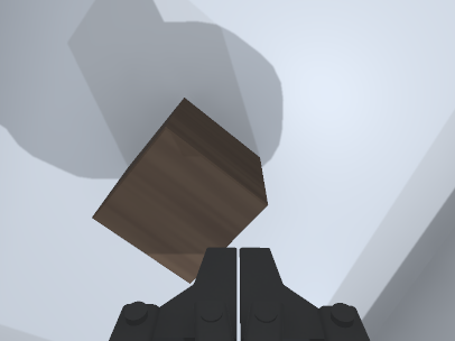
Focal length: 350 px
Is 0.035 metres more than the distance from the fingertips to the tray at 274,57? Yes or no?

no

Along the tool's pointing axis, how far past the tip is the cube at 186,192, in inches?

0.8 inches

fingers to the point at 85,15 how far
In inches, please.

4.2 inches

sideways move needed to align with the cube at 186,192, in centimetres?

left by 1.6 centimetres

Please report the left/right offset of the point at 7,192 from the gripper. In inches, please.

left by 4.1 inches

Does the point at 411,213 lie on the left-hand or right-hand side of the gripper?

right

